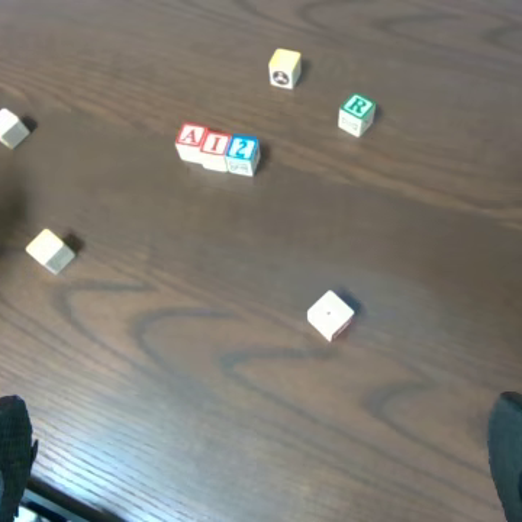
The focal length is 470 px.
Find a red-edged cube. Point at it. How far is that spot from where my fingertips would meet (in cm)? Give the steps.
Where the fingertips would meet: pixel (251, 431), depth ≈ 9.5 cm
Red-edged cube: pixel (190, 138), depth ≈ 51.9 cm
Forward = object depth − fingertip depth = 51.9 − 9.5 = 42.4 cm
Right of the fingertips ≈ -6.8 cm
Down from the fingertips ≈ -16.7 cm
Distance = √(forward² + right² + down²) = √(42.4² + (-6.8)² + (-16.7)²) = 46.1 cm
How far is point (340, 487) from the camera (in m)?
0.392
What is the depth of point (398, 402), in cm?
41.4
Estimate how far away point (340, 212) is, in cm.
49.6
